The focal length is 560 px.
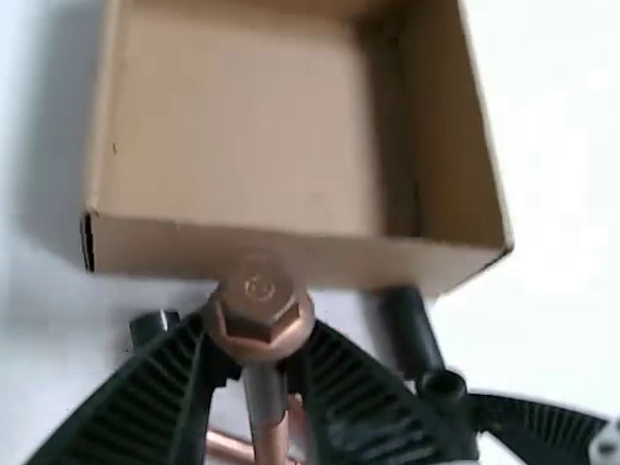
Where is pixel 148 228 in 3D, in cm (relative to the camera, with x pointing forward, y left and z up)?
(17.2, 5.1, 0.1)

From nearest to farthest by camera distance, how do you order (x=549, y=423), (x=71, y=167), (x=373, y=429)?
(x=373, y=429), (x=549, y=423), (x=71, y=167)

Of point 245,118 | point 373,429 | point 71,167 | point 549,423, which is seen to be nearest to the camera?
point 373,429

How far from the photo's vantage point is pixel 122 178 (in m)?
0.215

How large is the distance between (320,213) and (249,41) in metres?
0.089

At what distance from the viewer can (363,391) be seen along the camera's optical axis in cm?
9.8

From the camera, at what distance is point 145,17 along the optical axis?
24.4 cm

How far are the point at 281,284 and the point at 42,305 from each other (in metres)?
0.121

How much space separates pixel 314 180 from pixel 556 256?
0.421ft

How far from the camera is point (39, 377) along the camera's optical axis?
18.1cm

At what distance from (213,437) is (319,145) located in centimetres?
13.3

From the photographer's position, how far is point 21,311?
0.186m

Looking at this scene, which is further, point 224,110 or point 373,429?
point 224,110

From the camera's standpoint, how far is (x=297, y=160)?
24.7cm

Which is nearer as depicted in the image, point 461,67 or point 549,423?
point 549,423

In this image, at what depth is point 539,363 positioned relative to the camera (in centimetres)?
25.6

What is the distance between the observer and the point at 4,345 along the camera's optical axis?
0.592 ft

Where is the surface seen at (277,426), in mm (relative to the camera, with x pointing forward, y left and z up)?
(135, 8, -47)

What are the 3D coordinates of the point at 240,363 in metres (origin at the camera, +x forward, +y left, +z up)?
(0.110, 0.014, -0.026)

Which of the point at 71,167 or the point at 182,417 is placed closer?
the point at 182,417

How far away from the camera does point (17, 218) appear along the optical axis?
0.196 m

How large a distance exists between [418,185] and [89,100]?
14.9 cm

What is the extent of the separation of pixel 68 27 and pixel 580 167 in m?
0.264
